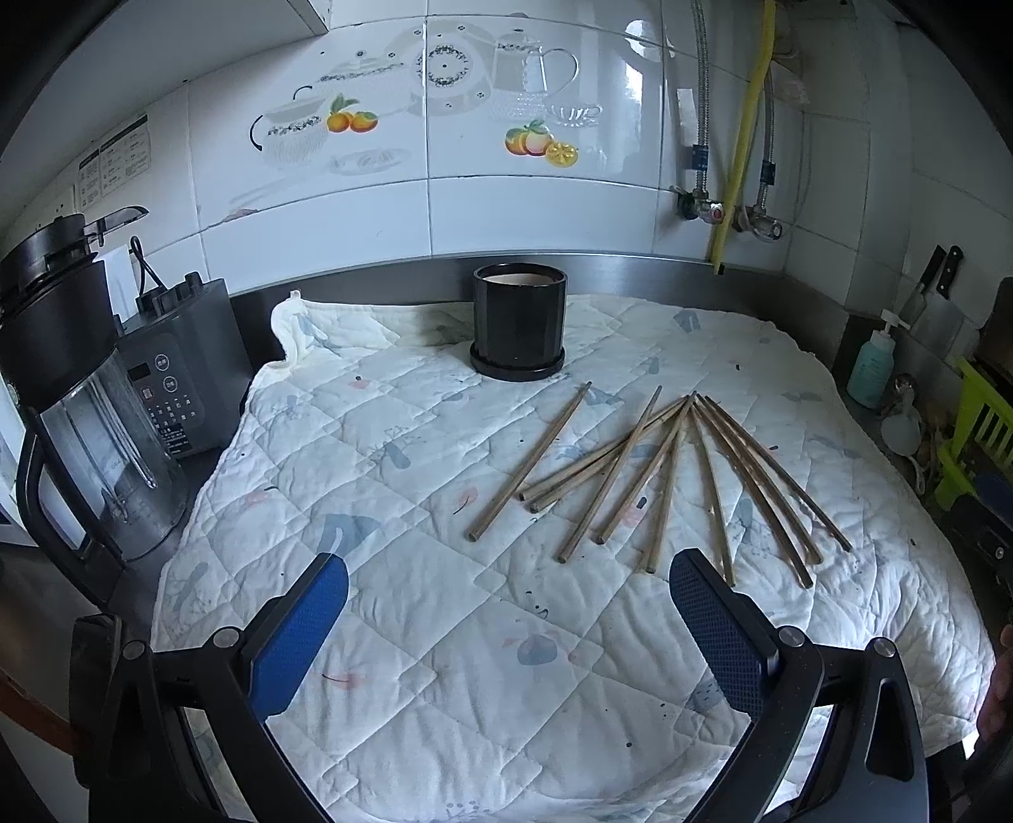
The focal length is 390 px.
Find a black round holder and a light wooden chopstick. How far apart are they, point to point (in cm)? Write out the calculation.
Black round holder: pixel (518, 298), depth ≈ 37.2 cm
Light wooden chopstick: pixel (765, 452), depth ≈ 32.0 cm
Offset in the image plane ≈ 28.5 cm
Depth offset = 37.2 - 32.0 = 5.2 cm
Distance = sqrt(offset in the image plane^2 + depth offset^2) = sqrt(28.5^2 + 5.2^2) = 29.0 cm
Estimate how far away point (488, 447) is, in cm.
33.7
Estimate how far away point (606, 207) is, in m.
0.466
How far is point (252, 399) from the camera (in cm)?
39.3
